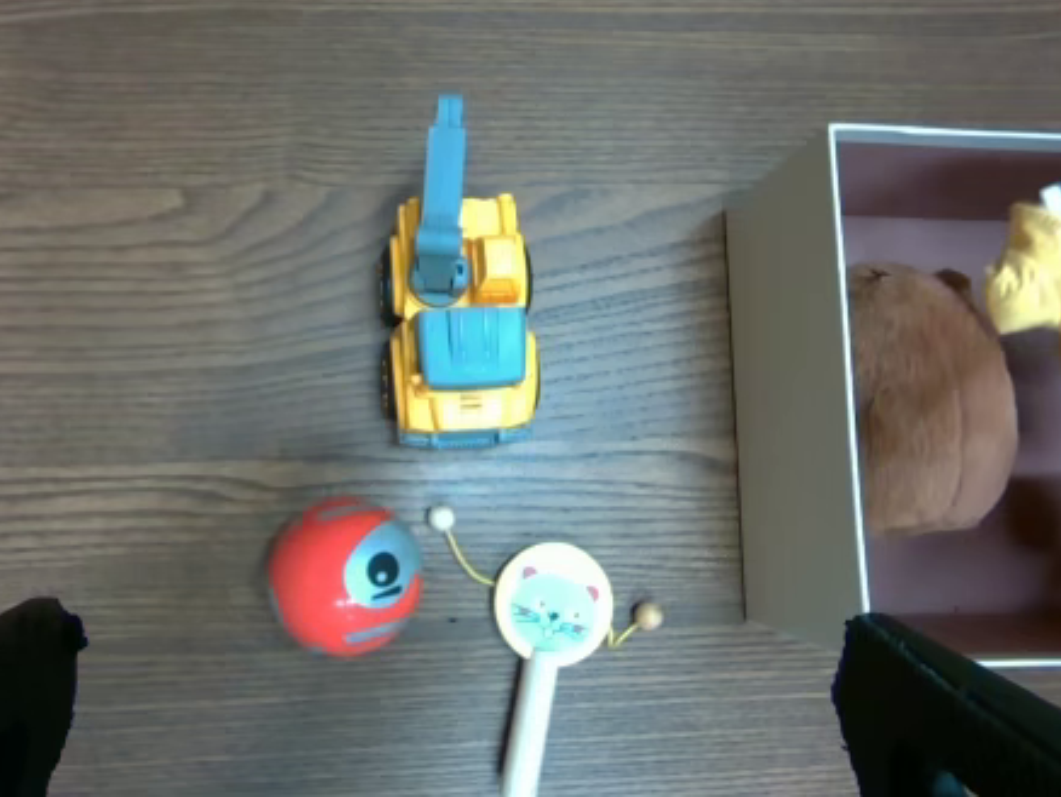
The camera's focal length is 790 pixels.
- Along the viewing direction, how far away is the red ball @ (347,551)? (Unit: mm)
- 281 mm
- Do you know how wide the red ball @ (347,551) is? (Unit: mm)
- 55 mm
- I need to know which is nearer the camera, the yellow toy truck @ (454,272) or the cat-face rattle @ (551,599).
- the yellow toy truck
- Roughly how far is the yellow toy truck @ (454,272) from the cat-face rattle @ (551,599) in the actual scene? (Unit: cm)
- 14.6 cm
